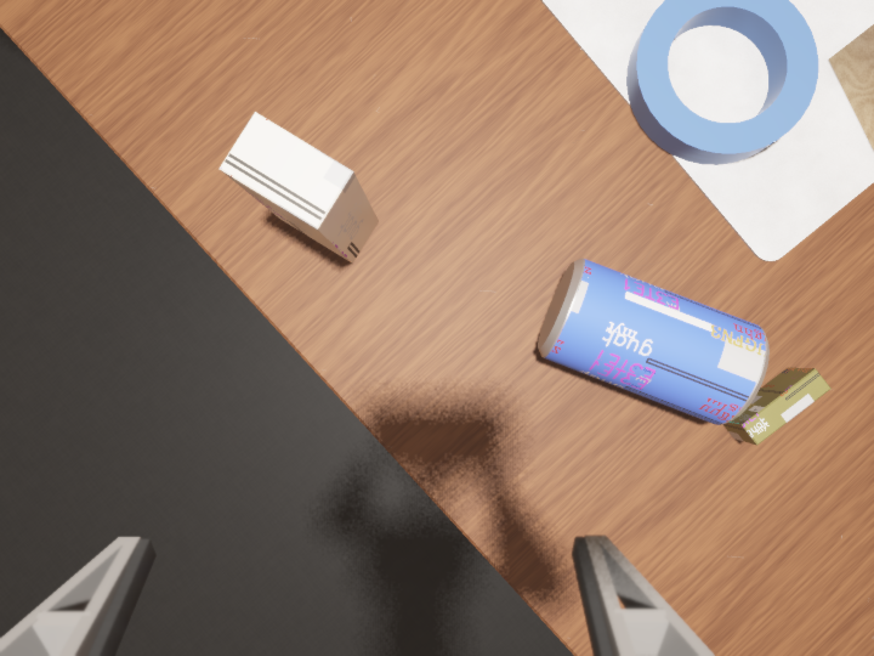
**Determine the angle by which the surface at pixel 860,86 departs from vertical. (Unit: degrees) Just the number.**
0

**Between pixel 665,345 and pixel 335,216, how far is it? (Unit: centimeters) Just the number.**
19.7

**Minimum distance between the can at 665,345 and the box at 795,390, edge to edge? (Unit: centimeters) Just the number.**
1.0

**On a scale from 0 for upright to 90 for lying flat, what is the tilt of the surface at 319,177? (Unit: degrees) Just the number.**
90

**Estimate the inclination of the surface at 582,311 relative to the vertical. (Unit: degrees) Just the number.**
86

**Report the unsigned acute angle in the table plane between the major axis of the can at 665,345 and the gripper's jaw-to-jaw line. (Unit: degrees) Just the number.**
21

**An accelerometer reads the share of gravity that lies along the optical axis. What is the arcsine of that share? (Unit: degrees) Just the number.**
87

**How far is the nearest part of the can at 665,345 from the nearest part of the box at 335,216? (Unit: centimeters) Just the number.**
12.8

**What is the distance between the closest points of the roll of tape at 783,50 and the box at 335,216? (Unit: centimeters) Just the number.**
18.7

